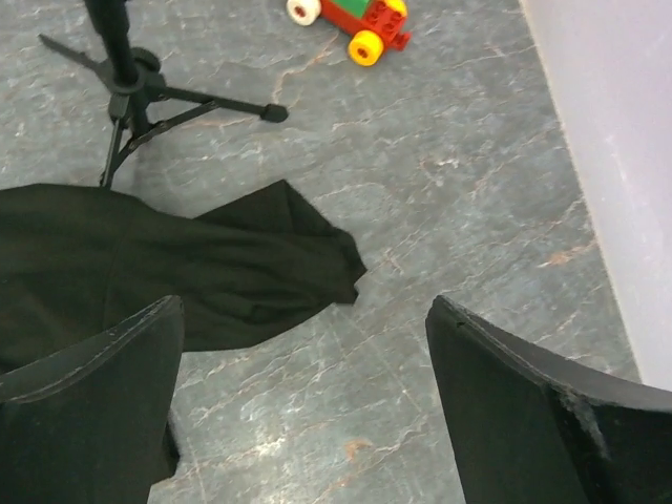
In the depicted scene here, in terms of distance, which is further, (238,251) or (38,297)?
(238,251)

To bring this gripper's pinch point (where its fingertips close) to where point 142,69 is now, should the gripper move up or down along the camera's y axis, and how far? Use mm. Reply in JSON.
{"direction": "up", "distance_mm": 128}

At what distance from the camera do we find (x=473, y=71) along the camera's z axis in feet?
1.438

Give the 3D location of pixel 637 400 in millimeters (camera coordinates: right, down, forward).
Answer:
(43, 21, 67)

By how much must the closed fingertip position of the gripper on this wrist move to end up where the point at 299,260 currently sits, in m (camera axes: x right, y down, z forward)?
(-0.016, -0.011, 0.178)

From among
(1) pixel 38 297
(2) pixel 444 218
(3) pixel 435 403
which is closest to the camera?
(1) pixel 38 297

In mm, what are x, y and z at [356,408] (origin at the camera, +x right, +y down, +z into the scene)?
(14, 112, 326)

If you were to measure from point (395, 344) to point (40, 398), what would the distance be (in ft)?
0.973

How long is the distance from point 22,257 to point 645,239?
486 mm

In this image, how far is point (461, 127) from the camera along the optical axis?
0.417 metres

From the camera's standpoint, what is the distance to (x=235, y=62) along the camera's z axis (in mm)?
373

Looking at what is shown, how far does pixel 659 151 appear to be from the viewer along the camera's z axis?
39.5cm

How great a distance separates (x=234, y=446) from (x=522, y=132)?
0.368m

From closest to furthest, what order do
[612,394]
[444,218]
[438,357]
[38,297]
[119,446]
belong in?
[612,394] → [119,446] → [438,357] → [38,297] → [444,218]

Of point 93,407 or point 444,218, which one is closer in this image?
point 93,407

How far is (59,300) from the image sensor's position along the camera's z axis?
0.259 meters

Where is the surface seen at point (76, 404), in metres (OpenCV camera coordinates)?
(-0.046, 0.027, 0.077)

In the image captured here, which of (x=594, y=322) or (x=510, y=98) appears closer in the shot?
(x=594, y=322)

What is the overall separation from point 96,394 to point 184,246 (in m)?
0.216

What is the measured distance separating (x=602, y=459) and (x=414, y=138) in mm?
362

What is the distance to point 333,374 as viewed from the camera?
0.327 meters

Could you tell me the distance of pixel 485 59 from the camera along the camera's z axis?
0.447 meters

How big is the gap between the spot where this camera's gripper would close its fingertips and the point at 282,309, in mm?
174

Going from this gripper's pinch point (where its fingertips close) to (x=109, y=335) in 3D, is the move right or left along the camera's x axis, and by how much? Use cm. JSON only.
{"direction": "left", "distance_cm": 4.3}

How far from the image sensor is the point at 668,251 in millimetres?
395

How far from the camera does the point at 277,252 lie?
1.063 feet

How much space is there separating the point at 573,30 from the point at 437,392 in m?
0.380
